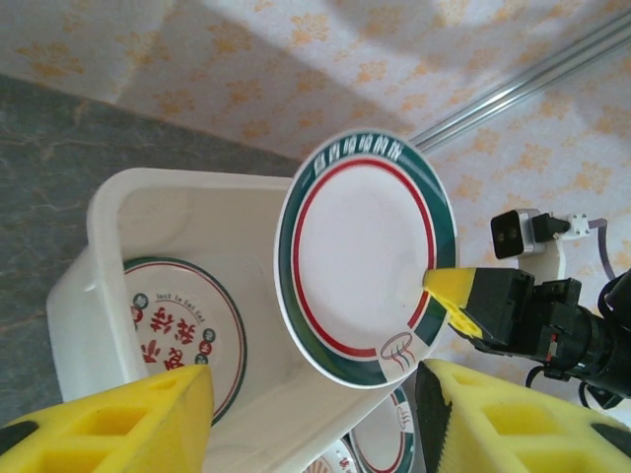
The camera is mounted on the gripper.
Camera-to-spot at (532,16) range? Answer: 0.547 m
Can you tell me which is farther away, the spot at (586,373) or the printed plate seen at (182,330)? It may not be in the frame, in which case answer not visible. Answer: The printed plate seen at (182,330)
